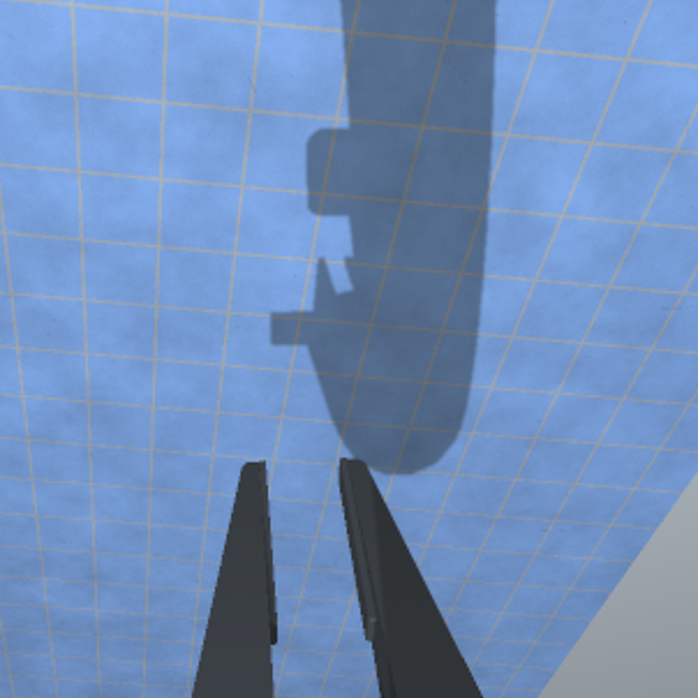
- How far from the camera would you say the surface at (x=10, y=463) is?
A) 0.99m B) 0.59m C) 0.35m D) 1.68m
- B
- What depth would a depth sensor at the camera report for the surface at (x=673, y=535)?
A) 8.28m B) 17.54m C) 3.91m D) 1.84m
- D
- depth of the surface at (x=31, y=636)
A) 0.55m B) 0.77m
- B
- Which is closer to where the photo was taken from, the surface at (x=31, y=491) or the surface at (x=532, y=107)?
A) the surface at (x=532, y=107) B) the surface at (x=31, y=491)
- A
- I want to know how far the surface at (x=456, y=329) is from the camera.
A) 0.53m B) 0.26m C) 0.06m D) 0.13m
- A
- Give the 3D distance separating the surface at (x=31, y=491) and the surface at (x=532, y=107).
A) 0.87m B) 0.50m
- B
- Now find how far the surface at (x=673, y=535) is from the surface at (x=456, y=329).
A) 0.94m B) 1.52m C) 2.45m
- B
